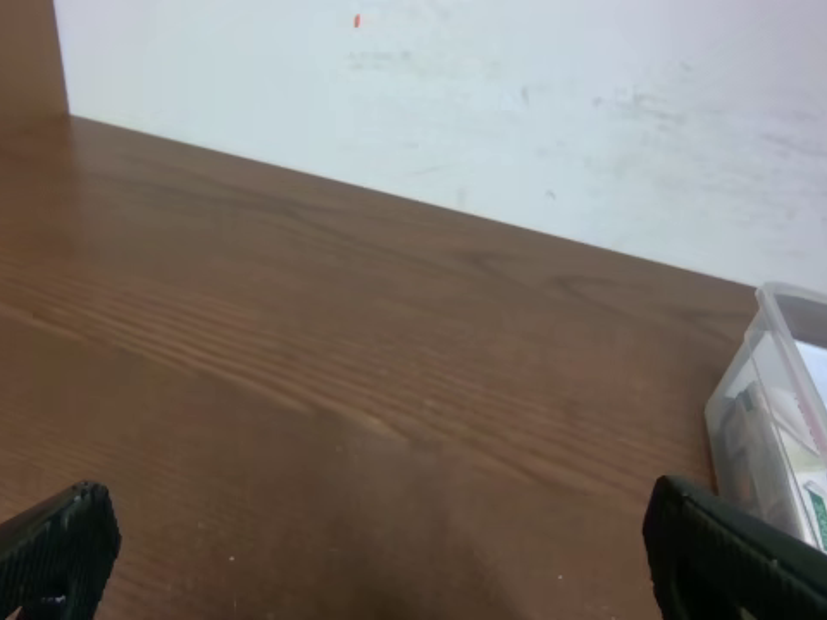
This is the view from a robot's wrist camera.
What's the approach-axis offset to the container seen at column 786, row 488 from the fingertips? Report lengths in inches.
Around 5.2 inches
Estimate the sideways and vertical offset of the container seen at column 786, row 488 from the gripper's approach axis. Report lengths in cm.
Right by 20.3 centimetres, down by 12.2 centimetres
